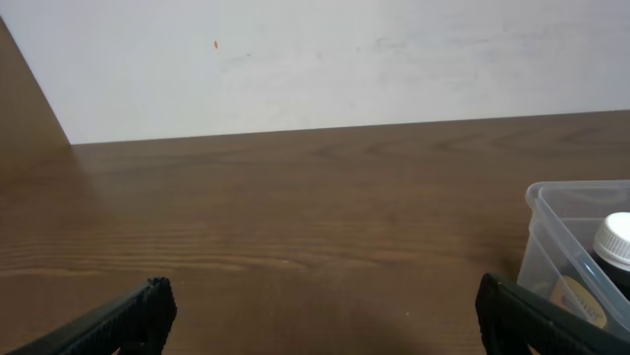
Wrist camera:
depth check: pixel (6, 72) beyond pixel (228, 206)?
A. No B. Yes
B.
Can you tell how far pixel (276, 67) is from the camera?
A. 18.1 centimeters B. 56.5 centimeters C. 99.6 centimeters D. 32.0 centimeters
B.
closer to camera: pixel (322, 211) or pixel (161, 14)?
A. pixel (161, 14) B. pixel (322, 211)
B.
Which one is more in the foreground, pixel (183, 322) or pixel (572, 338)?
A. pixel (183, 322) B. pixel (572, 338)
B.
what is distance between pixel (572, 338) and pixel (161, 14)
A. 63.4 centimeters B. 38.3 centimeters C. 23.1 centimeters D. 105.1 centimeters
A.
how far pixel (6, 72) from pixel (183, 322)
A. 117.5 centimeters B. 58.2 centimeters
B.
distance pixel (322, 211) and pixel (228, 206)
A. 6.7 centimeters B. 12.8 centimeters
B.
